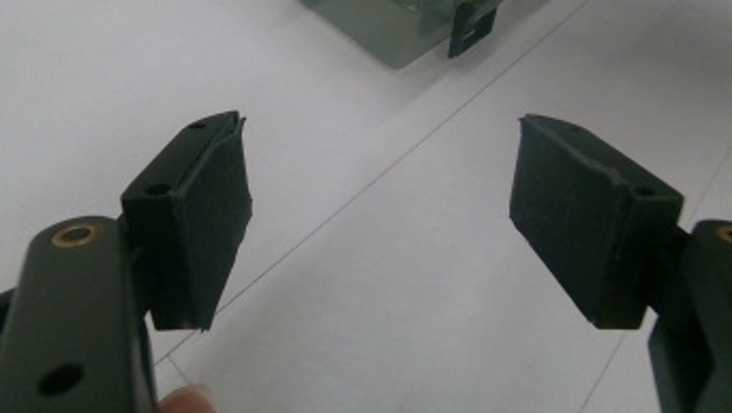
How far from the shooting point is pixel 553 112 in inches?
7.75

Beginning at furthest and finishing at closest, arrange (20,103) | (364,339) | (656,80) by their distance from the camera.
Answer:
(656,80) > (20,103) > (364,339)

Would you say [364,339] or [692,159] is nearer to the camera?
[364,339]

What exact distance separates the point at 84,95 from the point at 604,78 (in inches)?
8.58

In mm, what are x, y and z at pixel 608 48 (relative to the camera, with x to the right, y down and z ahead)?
(118, -77, 225)

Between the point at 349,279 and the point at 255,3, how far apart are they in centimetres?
13.5

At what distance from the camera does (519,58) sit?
0.210 m

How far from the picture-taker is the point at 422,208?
0.162m

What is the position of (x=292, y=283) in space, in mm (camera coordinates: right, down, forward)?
(-22, 23, 141)

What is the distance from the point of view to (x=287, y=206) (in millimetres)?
154

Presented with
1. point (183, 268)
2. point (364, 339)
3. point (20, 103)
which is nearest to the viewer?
point (183, 268)

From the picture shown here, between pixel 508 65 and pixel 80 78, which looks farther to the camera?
pixel 508 65

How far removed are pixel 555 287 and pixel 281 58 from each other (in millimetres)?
134

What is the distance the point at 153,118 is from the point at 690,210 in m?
0.204

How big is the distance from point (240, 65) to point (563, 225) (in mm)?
140

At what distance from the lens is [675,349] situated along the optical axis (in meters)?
0.069

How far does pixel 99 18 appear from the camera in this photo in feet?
0.601

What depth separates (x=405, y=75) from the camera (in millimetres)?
194

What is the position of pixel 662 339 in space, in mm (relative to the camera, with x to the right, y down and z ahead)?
(45, 20, 72)

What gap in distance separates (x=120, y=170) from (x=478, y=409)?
0.435ft

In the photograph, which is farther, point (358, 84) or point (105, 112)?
point (358, 84)

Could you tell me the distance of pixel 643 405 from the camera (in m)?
0.140

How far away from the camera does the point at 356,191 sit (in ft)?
0.528
